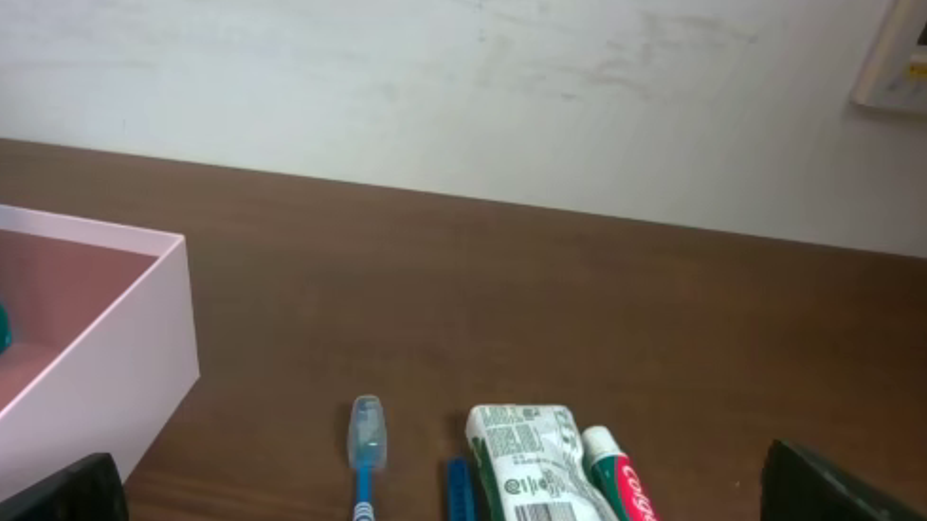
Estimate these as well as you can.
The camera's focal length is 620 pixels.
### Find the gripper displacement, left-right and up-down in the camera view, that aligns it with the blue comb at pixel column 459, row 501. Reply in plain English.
Jog 0.7 inches right and 5.9 inches down.

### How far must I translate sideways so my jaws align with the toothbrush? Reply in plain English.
Something like 1.0 inches left.

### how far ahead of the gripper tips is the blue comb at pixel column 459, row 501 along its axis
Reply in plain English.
Approx. 5.7 inches.

